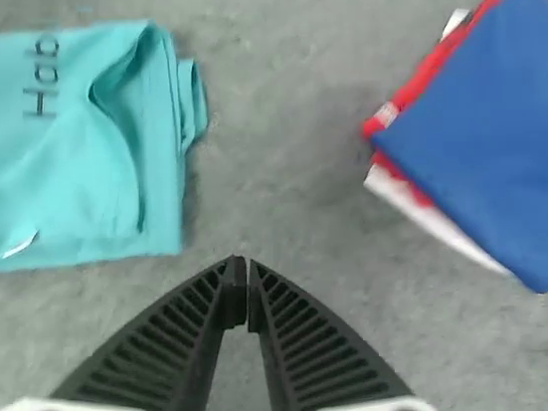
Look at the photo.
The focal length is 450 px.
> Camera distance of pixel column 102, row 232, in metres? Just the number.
0.263
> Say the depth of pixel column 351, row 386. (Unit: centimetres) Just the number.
8.5
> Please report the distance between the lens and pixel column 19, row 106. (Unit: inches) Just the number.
10.8
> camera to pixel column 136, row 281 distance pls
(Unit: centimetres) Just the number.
27.2
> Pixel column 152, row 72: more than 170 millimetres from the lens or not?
yes
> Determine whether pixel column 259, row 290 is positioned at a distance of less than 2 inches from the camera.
no
